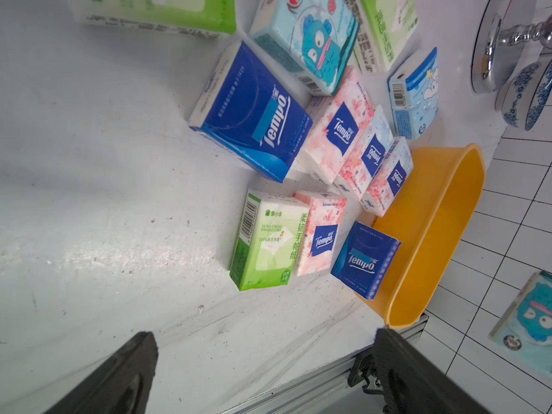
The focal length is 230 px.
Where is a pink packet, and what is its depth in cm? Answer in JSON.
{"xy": [326, 203], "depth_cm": 20.8}
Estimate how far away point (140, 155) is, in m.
0.141
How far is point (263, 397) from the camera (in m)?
0.312
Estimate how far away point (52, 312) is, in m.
0.140
